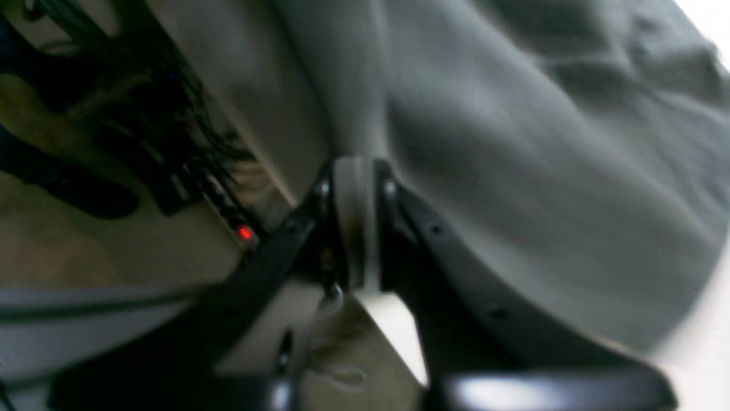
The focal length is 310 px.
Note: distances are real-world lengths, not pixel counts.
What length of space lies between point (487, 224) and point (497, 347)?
130 mm

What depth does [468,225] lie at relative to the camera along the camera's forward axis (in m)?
0.169

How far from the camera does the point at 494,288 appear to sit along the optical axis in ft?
0.202

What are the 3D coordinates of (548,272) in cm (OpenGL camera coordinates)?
(10.3, -3.7, -17.5)

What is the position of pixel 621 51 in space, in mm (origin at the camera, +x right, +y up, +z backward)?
(165, 100, -200)

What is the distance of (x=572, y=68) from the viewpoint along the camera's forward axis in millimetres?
198

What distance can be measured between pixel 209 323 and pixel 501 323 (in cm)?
5.0

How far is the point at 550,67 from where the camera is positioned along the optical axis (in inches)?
7.78

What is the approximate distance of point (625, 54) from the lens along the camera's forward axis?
0.655 ft

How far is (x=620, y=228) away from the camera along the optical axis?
17.9cm

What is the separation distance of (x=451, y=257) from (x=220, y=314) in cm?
4.8

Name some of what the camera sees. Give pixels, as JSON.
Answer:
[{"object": "power strip", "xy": [228, 212]}]

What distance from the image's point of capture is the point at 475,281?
6.3 cm

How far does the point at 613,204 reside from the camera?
0.179 meters

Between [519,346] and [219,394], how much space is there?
0.141 ft
